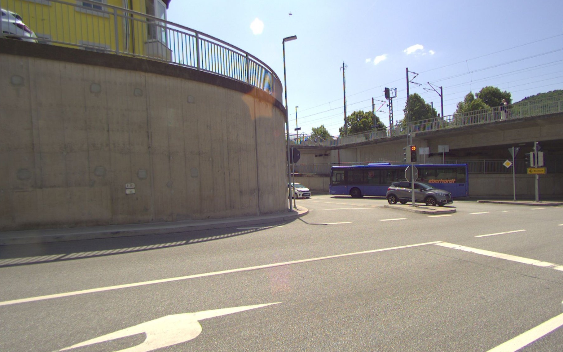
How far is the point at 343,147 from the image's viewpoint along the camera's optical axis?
3929 centimetres

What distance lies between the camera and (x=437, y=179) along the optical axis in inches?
1028

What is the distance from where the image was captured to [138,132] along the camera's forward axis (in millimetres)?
8689

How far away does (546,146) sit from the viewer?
33.5 metres

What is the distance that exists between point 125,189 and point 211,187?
2667 millimetres

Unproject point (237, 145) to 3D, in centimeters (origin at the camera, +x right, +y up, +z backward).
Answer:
(-162, 108, -1130)

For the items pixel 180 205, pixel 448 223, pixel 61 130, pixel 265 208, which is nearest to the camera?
pixel 61 130

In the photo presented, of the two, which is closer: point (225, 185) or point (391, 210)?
point (225, 185)

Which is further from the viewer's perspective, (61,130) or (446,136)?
(446,136)

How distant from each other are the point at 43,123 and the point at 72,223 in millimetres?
2474

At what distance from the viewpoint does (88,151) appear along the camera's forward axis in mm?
8046

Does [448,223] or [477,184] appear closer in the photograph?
[448,223]

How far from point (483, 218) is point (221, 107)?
10.7 m

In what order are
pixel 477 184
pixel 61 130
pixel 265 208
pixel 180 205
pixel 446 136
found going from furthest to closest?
1. pixel 446 136
2. pixel 477 184
3. pixel 265 208
4. pixel 180 205
5. pixel 61 130

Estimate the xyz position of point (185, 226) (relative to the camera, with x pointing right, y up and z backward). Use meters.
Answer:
(-2.65, -1.35, -8.38)

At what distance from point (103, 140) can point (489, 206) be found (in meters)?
18.7

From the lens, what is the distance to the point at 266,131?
13.2 meters

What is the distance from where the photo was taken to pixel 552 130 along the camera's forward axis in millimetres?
24884

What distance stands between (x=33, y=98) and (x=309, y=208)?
40.8 feet

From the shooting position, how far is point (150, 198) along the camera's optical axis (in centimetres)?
886

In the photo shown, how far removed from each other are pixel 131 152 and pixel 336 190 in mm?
23423

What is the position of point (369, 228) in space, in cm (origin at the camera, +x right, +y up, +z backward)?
(260, -150, -903)

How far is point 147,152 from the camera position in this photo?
28.9 ft
